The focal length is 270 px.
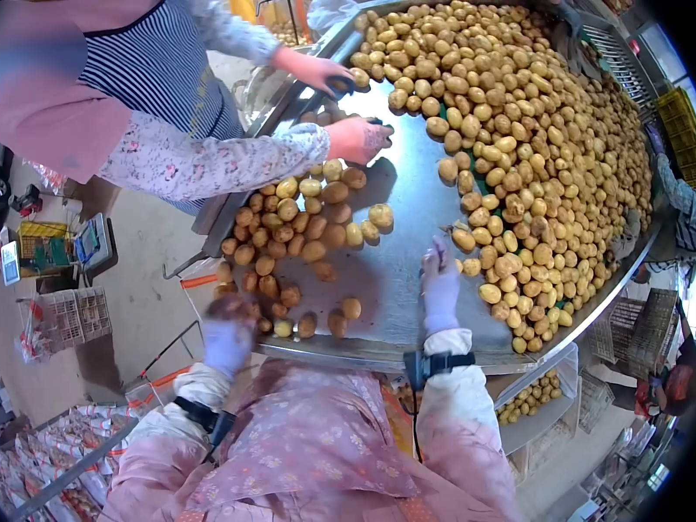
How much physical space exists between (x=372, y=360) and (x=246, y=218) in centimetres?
37.6

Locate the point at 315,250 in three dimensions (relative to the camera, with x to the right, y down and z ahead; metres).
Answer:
(-0.065, -0.021, 0.532)

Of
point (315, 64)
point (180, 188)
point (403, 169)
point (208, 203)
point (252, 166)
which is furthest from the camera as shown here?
point (403, 169)

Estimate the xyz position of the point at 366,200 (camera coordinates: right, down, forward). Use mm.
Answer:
(40, -126, 553)

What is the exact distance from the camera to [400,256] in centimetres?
55.5

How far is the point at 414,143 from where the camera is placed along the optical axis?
1.751 ft

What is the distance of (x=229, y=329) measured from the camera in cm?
42.7

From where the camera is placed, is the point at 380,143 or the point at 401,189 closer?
the point at 380,143

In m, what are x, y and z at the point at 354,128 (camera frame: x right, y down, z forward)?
(0.015, -0.207, 0.386)

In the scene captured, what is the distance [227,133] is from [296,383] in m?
0.607

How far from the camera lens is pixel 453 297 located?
433 mm

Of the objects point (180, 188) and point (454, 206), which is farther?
point (454, 206)

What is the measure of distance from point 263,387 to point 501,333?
1.912 feet

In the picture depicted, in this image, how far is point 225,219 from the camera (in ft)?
1.688

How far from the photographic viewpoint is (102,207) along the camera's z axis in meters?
1.120

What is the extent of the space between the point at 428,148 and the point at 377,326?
0.405m

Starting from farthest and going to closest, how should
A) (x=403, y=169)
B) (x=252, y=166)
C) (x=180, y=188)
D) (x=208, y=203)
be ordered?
1. (x=403, y=169)
2. (x=208, y=203)
3. (x=252, y=166)
4. (x=180, y=188)

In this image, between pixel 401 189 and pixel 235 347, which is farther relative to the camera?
pixel 401 189

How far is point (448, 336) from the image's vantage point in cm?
39.1

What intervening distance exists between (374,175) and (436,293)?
0.907 ft

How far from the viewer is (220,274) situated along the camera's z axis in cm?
54.8

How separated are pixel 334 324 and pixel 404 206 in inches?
11.13

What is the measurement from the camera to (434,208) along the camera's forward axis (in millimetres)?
549
